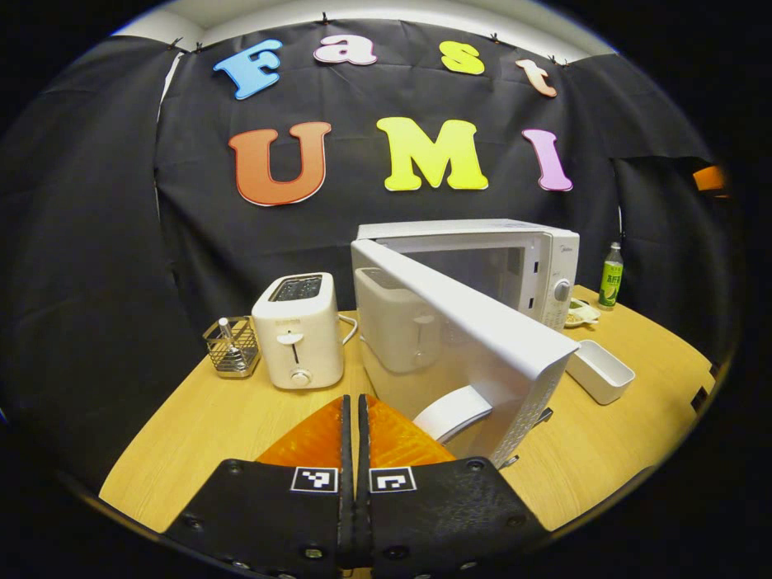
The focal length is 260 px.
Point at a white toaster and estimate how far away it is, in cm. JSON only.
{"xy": [294, 309], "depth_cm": 35.6}
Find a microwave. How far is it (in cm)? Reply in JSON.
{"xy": [511, 258], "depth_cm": 45.5}
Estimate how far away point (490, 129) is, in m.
0.703
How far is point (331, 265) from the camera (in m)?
0.768
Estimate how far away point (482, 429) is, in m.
0.107
